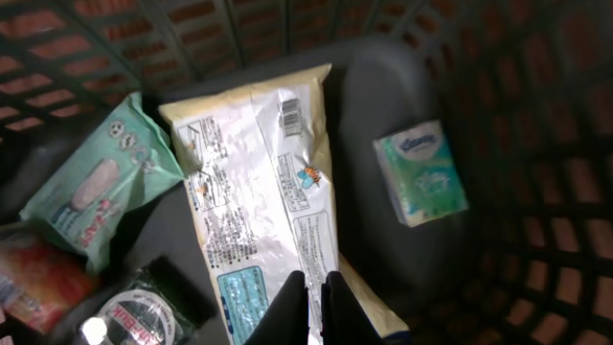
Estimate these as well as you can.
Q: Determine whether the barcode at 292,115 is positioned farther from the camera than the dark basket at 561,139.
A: yes
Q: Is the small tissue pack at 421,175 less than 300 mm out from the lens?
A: yes
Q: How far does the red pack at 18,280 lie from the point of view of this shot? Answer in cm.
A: approximately 21.0 cm
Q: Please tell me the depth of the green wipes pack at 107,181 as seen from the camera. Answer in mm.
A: approximately 231 mm
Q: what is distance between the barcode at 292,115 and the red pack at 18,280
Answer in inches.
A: approximately 7.9 in
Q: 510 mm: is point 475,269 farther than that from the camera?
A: no
